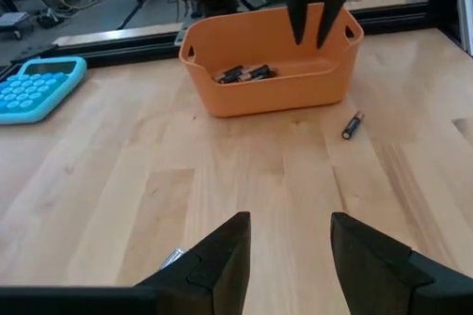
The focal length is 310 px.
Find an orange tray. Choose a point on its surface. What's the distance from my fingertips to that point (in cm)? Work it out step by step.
Where the fingertips would meet: pixel (297, 225), depth ≈ 11.0 cm
Orange tray: pixel (245, 39), depth ≈ 41.6 cm
Forward = object depth - fingertip depth = 41.6 - 11.0 = 30.6 cm
Right of the fingertips ≈ -4.1 cm
Down from the fingertips ≈ -20.2 cm
Distance = √(forward² + right² + down²) = √(30.6² + (-4.1)² + (-20.2)²) = 36.9 cm
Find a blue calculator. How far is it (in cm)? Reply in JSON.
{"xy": [20, 102], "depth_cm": 41.1}
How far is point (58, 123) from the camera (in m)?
0.41
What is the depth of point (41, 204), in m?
0.30
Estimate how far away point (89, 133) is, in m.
0.39
